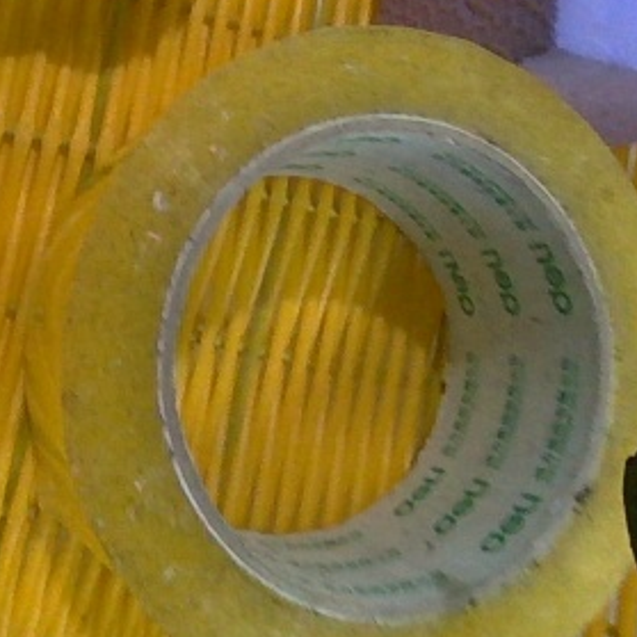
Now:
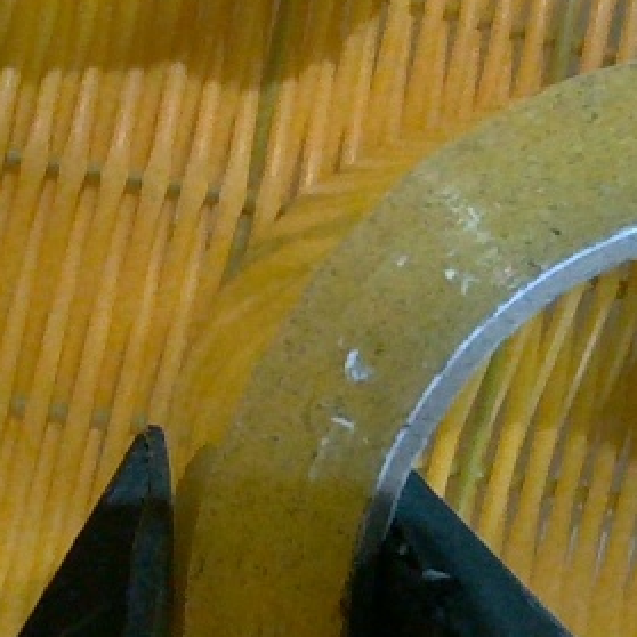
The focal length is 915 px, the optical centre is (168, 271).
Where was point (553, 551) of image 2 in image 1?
[316, 404]
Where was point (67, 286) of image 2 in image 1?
out of view
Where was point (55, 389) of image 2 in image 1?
out of view
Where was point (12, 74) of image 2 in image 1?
out of view
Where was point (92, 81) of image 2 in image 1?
out of view
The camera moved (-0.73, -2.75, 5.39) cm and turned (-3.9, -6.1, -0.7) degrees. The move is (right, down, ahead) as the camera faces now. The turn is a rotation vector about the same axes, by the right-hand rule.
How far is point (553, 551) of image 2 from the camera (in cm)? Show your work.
Same point in image 1: (316, 404)
Lens distortion: small
With the camera's turn undone = (316, 404) rotated by (3.9, 6.1, 0.7) degrees = (415, 346)
Disparity in y = 346 − 551 = -205 px
Pixels from centre = 346 − 271 = 75 px
Depth = (focal length × move down − pixels from centre × move ahead) / disparity = (915 × (-2.75) − 75 × 5.39) / (-205) = (-2516.25 − 404.25) / (-205) = -2920.5 / (-205) = 14.2 cm
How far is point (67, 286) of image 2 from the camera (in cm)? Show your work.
Same point in image 1: out of view, so can't triangulate
Estimated depth ≈ 13.0 cm
